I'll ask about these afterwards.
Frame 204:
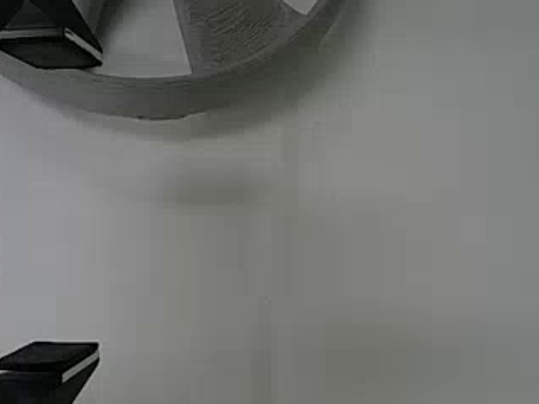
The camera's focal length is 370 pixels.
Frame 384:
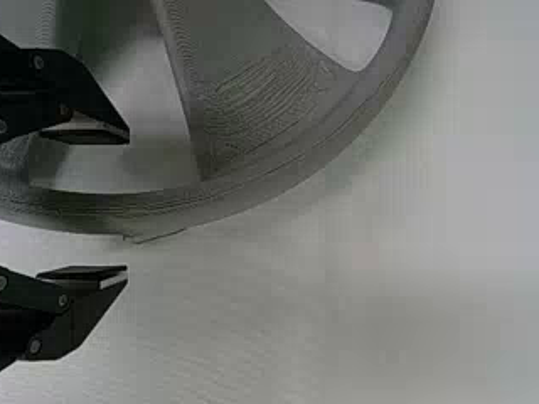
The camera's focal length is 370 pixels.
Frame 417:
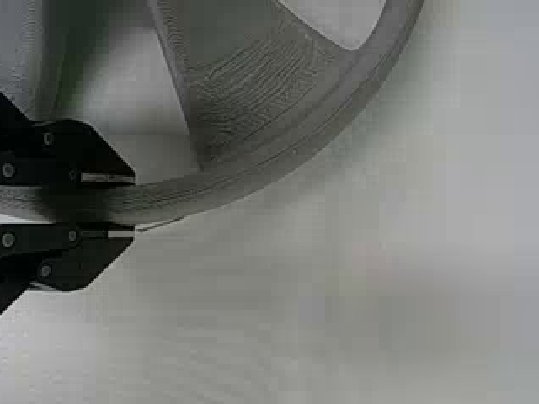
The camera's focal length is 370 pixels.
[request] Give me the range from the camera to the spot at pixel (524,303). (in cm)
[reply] 20.2
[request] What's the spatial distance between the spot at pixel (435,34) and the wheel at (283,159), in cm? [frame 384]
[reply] 14.4
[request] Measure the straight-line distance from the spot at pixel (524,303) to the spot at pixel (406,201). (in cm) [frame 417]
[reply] 9.1
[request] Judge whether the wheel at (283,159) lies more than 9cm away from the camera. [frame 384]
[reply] yep
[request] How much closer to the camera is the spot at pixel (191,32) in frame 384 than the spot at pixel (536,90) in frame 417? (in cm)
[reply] 3.3
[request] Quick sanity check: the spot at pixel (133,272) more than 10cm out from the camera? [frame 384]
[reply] yep
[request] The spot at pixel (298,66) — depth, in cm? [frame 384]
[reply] 18.2
